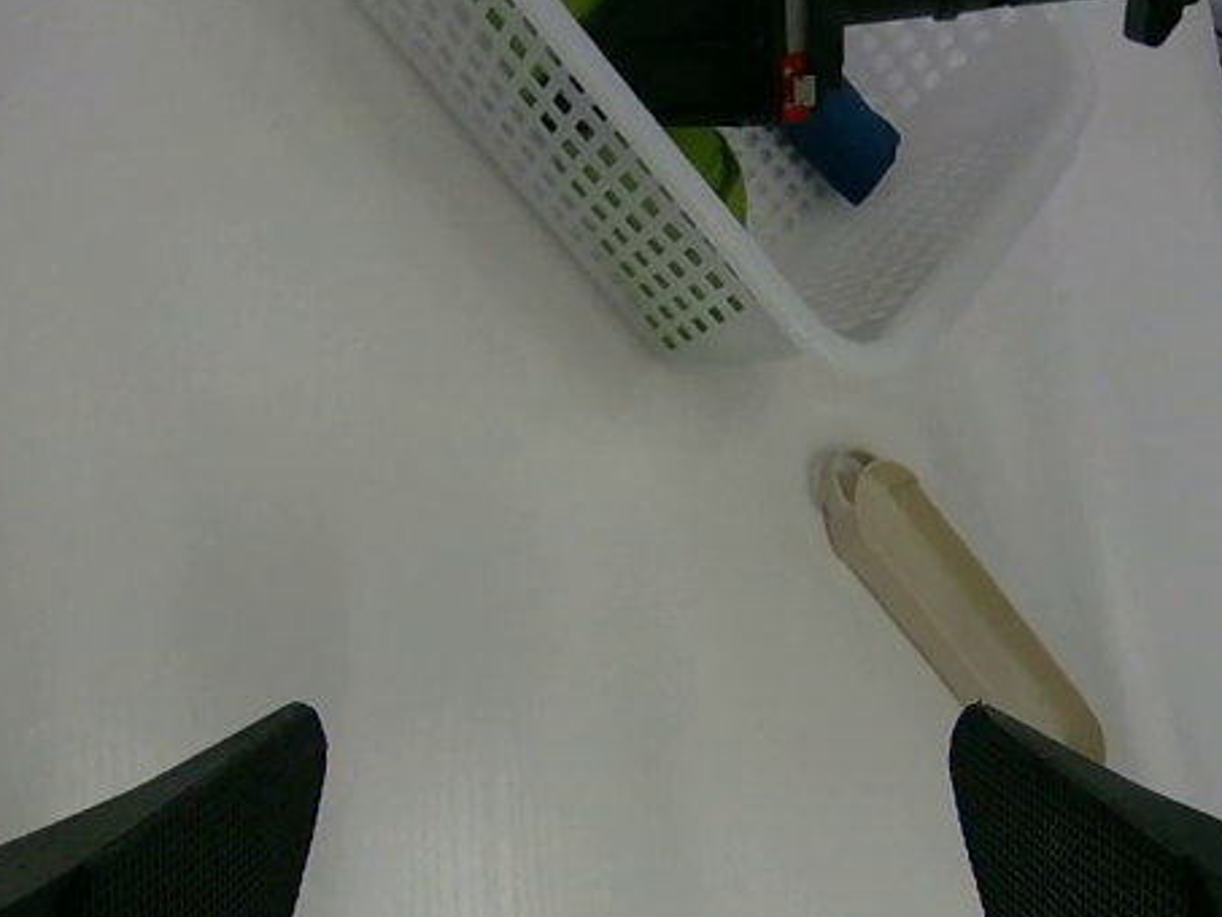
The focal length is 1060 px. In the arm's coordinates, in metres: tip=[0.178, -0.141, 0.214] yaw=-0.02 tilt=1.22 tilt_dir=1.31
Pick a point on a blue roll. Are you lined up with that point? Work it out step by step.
Blue roll: pixel (851, 144)
Where the gripper would land if it went straight down: (273, 829)
Error right in the image ≈ 0.215 m
Error up in the image ≈ 0.306 m
Image right, in the arm's axes = (cos(yaw), sin(yaw)) = (cos(-0.02), sin(-0.02)) = (1.000, -0.020)
Image up, in the arm's axes = (-sin(yaw), cos(yaw)) = (0.020, 1.000)
Move = error right × image right + error up × image up = 0.215 × (1.000, -0.020) + 0.306 × (0.020, 1.000) = (0.221, 0.302) m
Target = tip + move = (0.178, -0.141) + (0.221, 0.302) = (0.399, 0.161) m
Distance to move = √(0.221² + 0.302²) = 0.374 m
Lined up (within 0.02 m)? 0.374 ≥ 0.02, so no
